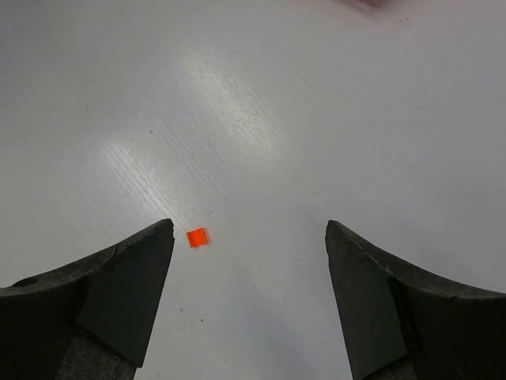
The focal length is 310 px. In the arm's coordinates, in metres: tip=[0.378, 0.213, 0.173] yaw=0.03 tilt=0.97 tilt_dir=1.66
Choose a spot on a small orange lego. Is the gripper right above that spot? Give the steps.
Small orange lego: pixel (198, 237)
Spot straight below the gripper: (269, 222)
Gap right in the picture ≈ -0.070 m
Gap up in the picture ≈ -0.015 m
Picture right, in the arm's axes = (cos(yaw), sin(yaw)) = (cos(0.03), sin(0.03)) = (1.000, 0.030)
Picture up, in the arm's axes = (-sin(yaw), cos(yaw)) = (-0.030, 1.000)
Move = gap right × picture right + gap up × picture up = -0.070 × (1.000, 0.030) + (-0.015) × (-0.030, 1.000) = (-0.070, -0.017) m
Target = tip + move = (0.378, 0.213) + (-0.070, -0.017) = (0.308, 0.196) m
Length of the move = √((-0.070)² + (-0.017)²) = 0.072 m
Lined up (within 0.02 m)? 0.072 ≥ 0.02, so no
